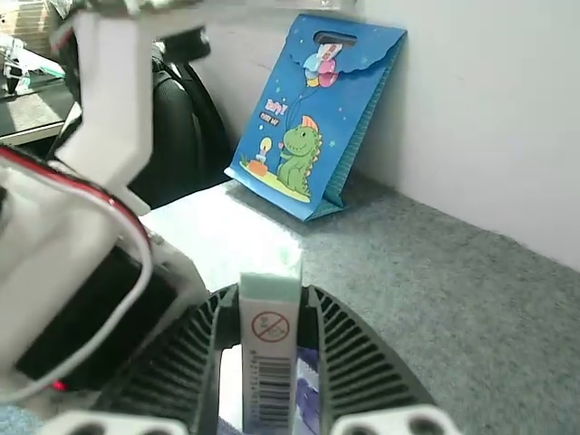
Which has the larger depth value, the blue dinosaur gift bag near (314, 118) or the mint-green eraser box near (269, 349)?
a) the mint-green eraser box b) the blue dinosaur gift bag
b
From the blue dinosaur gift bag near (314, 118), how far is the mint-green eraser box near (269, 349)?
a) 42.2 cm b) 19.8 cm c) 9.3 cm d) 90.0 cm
a
